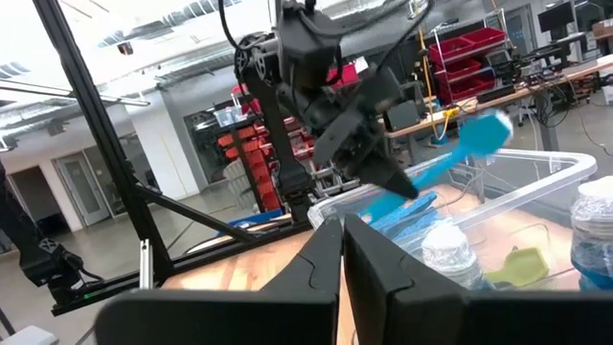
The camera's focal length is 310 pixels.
Let me know the depth of the spot at pixel (93,59). (Unit: cm)
367.1cm

what is distance of the spot at pixel (45,25) to the camera
(Unit: cm)
64.0cm

Could you estimate how far the spot at pixel (327,273) is from the camera? (Unit: cm)
6.5cm

So how far away from us is the spot at pixel (82,66) in this picture? (Unit: cm)
66.9cm

Quick one: depth of the spot at pixel (80,165)? (Unit: cm)
462.0cm

Compute the norm of the vector from the spot at pixel (327,273) to the spot at pixel (93,59). (Unit: cm)
464.3cm

